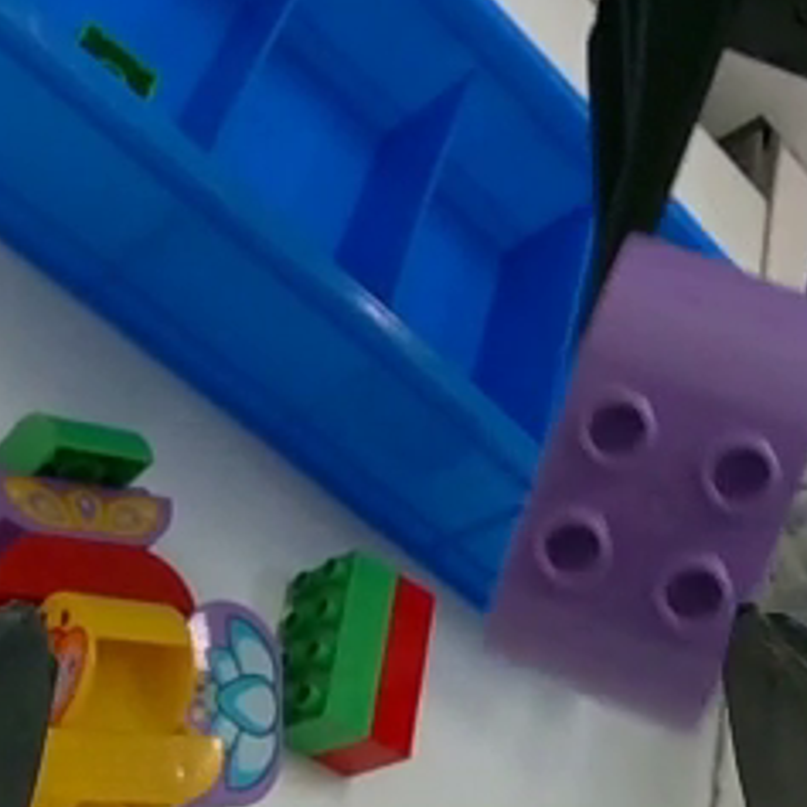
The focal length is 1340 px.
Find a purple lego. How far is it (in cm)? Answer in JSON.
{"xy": [706, 372], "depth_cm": 16.5}
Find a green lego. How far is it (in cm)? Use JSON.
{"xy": [335, 631], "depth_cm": 44.1}
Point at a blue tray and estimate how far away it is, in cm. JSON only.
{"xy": [212, 83], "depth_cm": 50.0}
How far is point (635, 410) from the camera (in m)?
0.166
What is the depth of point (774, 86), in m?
0.881
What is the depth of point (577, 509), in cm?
16.9
